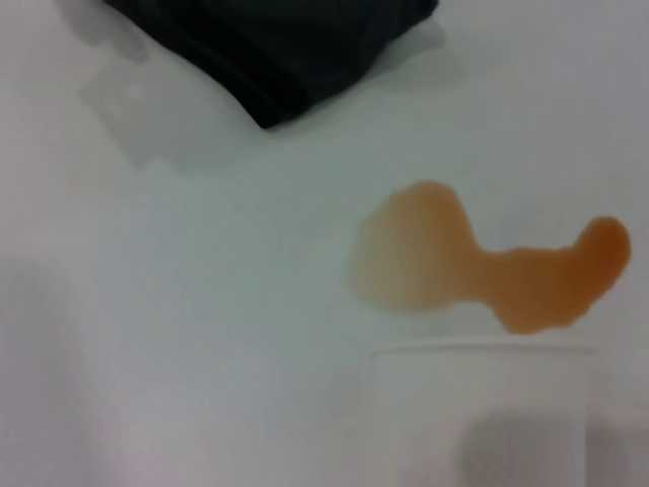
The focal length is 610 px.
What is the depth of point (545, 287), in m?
0.25
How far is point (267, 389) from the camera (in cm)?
23.9
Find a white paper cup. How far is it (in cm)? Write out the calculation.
Position in the image: (474, 411)
Opposite edges: (373, 411), (585, 411)
Apparent size = 585 - 373 = 212 px
Real size ≈ 8.0 cm
Distance = focal length · real size / apparent size = 610 · 8.0 / 212 = 23.0 cm
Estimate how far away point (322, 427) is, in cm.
23.4
